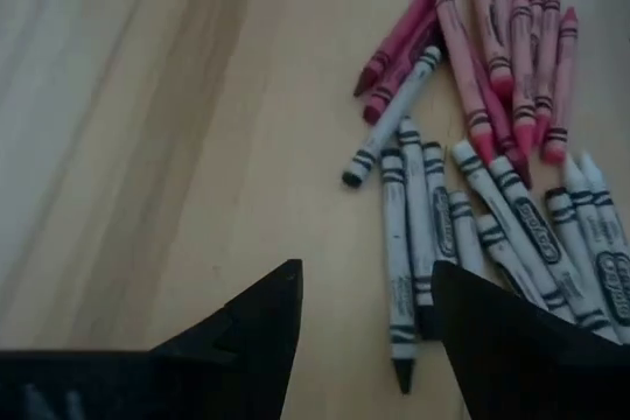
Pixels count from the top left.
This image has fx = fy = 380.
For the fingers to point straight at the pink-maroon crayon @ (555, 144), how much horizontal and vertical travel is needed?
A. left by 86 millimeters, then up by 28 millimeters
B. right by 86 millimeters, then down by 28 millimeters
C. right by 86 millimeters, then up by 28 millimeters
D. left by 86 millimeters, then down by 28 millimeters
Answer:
C
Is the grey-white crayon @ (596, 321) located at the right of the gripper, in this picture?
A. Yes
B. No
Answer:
A
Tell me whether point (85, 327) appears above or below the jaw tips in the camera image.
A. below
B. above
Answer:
A
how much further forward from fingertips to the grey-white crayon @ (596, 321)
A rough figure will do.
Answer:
19 millimeters
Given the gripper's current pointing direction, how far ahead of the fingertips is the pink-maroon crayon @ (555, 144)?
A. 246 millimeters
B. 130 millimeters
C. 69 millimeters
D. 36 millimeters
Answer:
C
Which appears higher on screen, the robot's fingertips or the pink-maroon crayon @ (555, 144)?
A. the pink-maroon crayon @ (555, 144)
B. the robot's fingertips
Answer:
A
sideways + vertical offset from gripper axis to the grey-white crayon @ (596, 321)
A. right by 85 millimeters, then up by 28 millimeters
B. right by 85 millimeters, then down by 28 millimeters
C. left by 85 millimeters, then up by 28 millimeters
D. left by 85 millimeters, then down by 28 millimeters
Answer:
B
